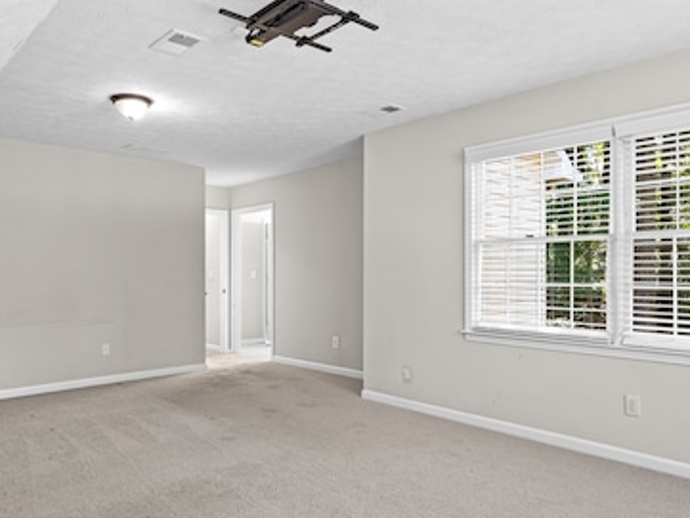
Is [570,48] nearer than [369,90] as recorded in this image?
Yes

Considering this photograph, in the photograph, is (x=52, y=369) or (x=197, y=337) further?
(x=197, y=337)

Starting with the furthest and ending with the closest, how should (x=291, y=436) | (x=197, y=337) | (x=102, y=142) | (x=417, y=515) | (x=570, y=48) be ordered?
(x=197, y=337), (x=102, y=142), (x=291, y=436), (x=570, y=48), (x=417, y=515)

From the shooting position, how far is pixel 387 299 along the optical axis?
5.12 m

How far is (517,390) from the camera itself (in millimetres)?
4181

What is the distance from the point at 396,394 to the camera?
504 cm

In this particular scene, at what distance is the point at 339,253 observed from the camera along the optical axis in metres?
6.71

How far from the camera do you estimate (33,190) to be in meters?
5.47

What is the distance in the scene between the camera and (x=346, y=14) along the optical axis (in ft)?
8.50

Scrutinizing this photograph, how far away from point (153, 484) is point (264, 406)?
188 centimetres

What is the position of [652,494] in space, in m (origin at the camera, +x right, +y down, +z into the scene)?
(1.68, 1.29, 3.10)

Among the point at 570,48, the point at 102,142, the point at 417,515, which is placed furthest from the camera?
the point at 102,142

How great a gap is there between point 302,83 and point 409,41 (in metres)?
0.94

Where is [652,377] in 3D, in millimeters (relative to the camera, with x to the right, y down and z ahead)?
(1904, 737, 3536)

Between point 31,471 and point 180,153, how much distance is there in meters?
3.64

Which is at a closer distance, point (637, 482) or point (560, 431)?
point (637, 482)

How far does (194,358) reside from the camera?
22.0ft

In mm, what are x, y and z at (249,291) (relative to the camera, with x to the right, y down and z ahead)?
(-1601, 544, 9287)

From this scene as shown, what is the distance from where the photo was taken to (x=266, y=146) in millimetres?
5751

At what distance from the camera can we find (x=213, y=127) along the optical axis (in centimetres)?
497

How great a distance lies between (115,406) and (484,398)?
10.4 feet

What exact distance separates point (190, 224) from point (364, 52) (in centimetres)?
395

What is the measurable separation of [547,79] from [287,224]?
4.18m
